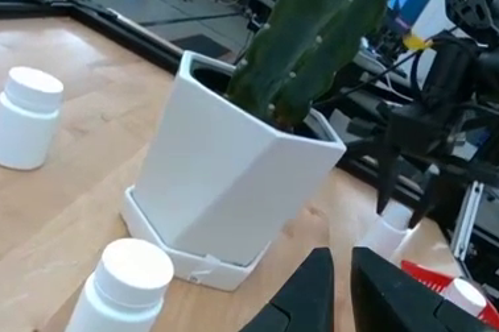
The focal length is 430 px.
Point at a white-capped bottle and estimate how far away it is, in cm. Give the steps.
Location: (120, 299)
Opposite edges: (82, 289), (155, 320)
Size in the image = sqrt((155 - 82)**2 + (320 - 289)**2) = 79 px
Actual size ~ 3.9 cm
Depth = focal length * actual size / size in the image = 430 * 3.9 / 79 = 21.2 cm
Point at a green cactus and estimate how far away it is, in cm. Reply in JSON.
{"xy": [329, 9], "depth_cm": 27.5}
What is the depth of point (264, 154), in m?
0.271
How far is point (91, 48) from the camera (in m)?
0.618
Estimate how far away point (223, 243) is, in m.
0.316
